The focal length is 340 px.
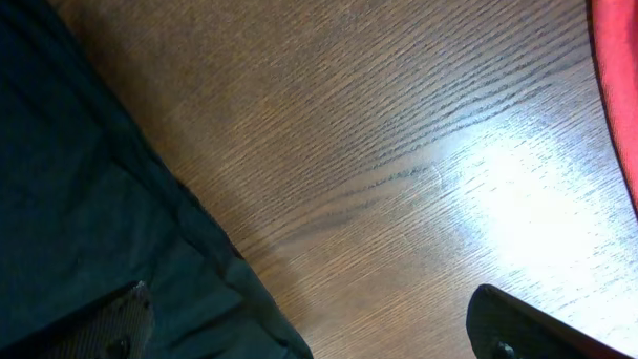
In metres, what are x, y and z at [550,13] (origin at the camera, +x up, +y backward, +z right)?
(0.082, -0.167, 0.113)

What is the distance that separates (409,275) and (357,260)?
0.04 metres

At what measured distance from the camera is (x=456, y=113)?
183mm

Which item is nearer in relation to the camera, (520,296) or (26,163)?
(26,163)

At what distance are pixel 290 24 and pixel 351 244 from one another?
5.01 inches

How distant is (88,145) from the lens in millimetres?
168

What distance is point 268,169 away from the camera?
18.8 cm

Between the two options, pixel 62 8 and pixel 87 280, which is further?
pixel 87 280

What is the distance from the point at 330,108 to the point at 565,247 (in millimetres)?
176

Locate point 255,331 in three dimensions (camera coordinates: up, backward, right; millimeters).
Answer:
(-92, -207, -39)

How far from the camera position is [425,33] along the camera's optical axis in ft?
0.55

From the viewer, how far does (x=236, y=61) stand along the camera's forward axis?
16.6 cm

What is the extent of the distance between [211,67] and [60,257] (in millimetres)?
142

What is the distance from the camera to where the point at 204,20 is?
159 millimetres

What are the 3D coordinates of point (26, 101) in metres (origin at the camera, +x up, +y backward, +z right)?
(0.038, -0.160, -0.143)

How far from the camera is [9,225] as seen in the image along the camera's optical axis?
183 mm

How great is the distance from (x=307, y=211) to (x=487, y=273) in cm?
12.6

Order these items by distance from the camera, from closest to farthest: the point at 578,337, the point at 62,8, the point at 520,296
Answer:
the point at 578,337
the point at 62,8
the point at 520,296

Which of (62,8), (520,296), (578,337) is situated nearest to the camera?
(578,337)

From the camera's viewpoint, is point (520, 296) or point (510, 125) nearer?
point (510, 125)

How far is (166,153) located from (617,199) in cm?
26.6

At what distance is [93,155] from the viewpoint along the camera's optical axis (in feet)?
0.56

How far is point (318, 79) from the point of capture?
172mm
